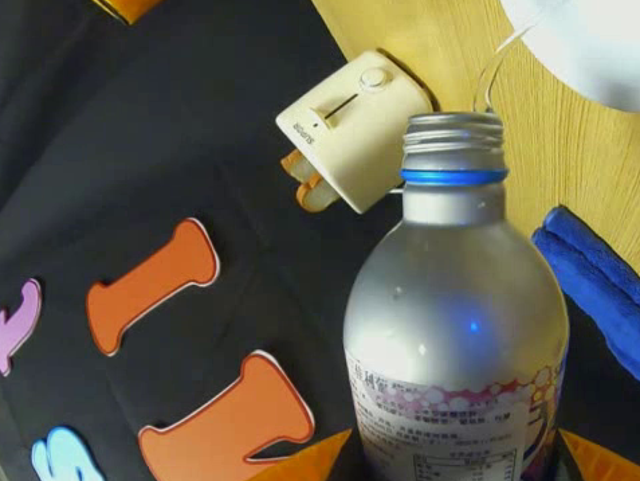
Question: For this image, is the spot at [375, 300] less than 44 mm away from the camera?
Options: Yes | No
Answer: No

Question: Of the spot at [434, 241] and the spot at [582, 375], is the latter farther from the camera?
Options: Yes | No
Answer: Yes

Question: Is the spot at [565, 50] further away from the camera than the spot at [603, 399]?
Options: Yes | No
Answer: No

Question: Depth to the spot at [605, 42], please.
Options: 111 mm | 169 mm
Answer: 111 mm

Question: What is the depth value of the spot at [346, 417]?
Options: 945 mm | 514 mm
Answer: 514 mm

